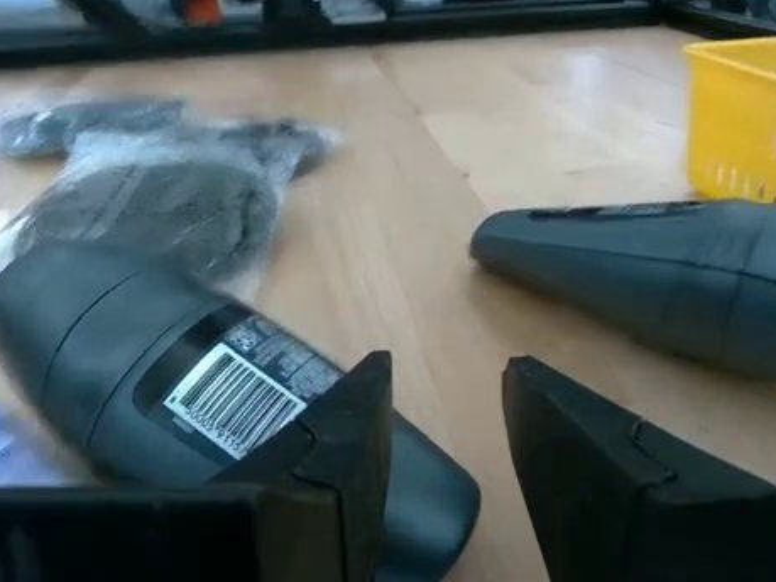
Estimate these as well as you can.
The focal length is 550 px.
**Question:** If the gripper pushed the grey wrapped discs near (125, 186) sideways away from itself, which way would the grey wrapped discs near (125, 186) slide, left or right, from the camera's view?
**Answer:** Left

**Question:** The grey wrapped discs near (125, 186) would fall on which page of a book spread, left or right, if the image is printed as-is?
**Answer:** Left

